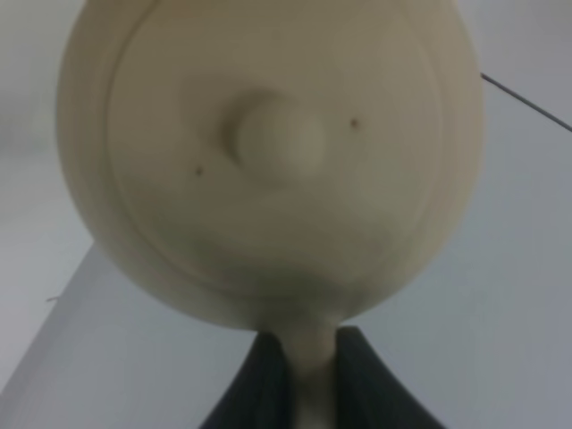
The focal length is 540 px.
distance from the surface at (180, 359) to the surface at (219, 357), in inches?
1.0 in
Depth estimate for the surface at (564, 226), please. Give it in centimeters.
30.1 cm
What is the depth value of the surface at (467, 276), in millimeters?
315 mm
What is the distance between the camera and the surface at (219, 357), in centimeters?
33.0 cm
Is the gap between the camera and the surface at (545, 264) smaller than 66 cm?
yes
